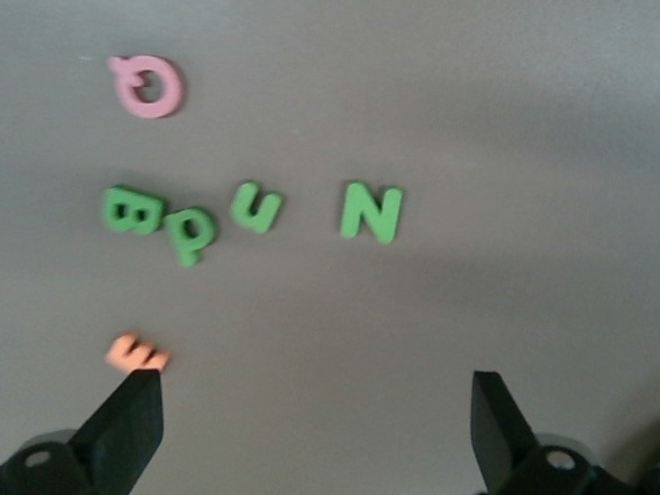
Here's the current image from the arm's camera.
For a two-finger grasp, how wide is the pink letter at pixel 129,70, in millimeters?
36 mm
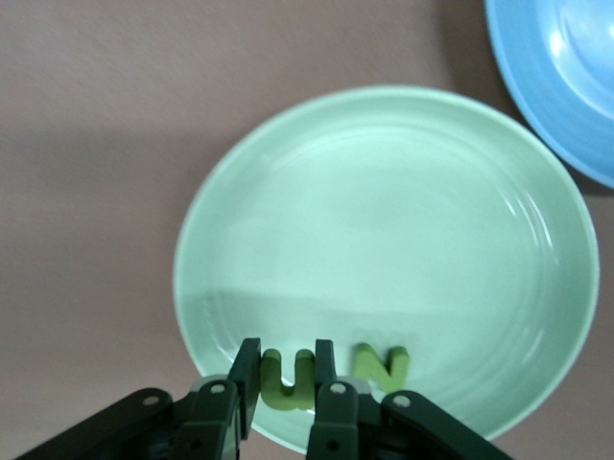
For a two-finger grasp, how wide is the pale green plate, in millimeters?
187 mm
